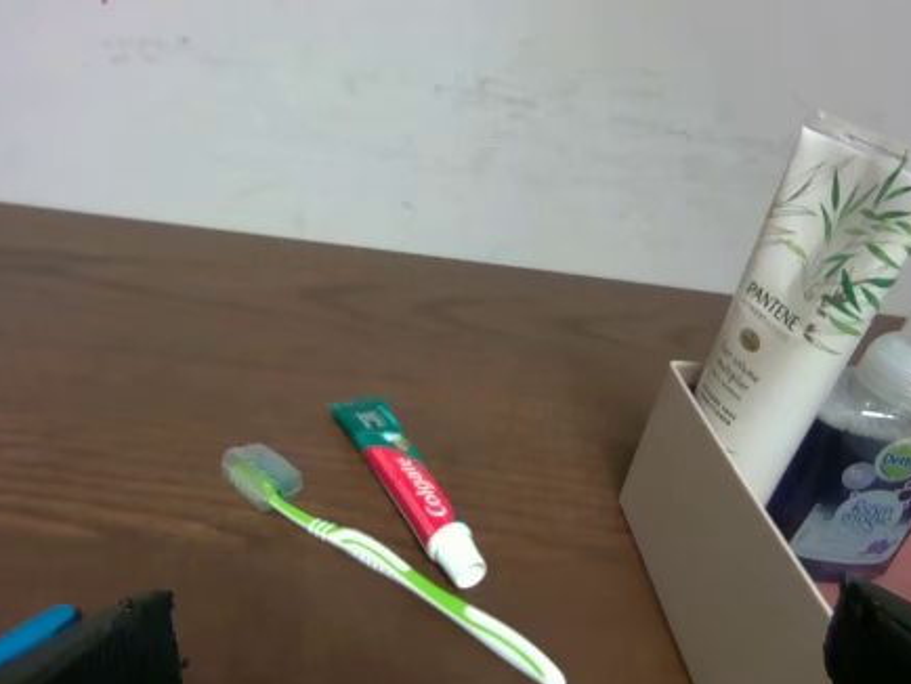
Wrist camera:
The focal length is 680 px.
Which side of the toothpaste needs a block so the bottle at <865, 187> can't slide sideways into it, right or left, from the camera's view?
right

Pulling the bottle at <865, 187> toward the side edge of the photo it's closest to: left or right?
right

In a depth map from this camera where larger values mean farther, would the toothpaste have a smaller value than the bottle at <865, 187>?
no

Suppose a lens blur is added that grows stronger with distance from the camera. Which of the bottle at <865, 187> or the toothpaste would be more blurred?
the toothpaste

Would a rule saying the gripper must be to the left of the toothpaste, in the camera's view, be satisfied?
no

